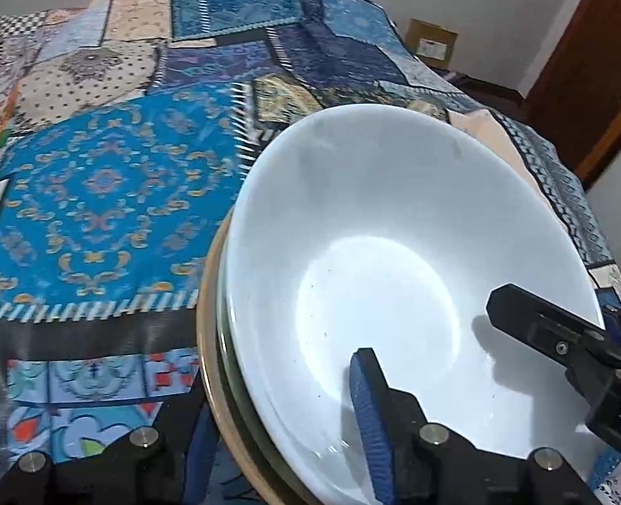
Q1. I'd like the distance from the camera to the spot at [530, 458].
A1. 67 mm

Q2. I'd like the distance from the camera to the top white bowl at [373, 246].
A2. 150 mm

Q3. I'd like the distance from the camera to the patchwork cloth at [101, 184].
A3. 289 mm

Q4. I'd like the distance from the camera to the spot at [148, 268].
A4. 254 mm

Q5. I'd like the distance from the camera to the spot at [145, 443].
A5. 70 mm

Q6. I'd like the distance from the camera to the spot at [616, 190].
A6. 1069 mm

